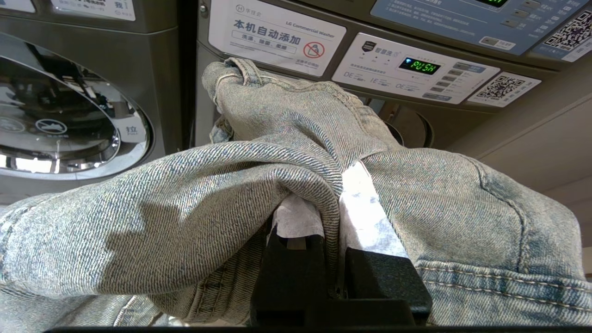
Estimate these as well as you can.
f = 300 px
point (42,44) vs point (165,102) closest ... point (42,44)
point (538,14) depth value ... 43 cm
point (146,21) camera depth ... 45 cm
point (48,61) z distance from camera ... 50 cm
point (346,26) camera distance ... 43 cm
line length point (146,21) to point (42,44) ... 17 cm
point (366,40) depth from viewpoint ... 46 cm
